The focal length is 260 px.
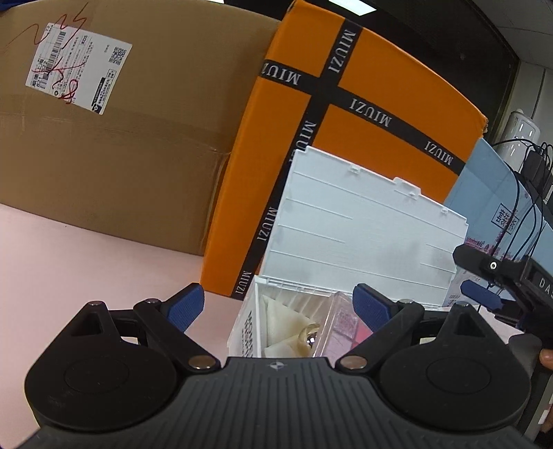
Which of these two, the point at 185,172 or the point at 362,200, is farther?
the point at 185,172

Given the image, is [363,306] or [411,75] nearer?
[363,306]

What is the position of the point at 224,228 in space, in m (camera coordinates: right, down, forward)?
(-0.048, 0.003, 0.231)

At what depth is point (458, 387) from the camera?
4.1 centimetres

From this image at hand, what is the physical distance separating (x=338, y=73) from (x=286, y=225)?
0.118 m

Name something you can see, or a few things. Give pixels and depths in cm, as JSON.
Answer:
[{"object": "pink tabletop", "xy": [69, 262], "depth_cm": 22.2}]

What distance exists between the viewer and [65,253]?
0.750 feet

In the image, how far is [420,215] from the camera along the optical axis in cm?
20.9

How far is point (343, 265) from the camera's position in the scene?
20.0 centimetres

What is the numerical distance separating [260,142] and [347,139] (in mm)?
67

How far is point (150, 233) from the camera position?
290 mm

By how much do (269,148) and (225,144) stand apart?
0.067m

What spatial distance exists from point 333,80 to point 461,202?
0.239 meters

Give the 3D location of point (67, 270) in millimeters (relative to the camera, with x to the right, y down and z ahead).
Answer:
(-232, 49, 213)

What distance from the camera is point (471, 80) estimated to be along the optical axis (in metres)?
2.292

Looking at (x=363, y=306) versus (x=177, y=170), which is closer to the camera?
(x=363, y=306)

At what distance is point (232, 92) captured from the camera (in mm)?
211

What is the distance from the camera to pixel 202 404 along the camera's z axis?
0.044 meters
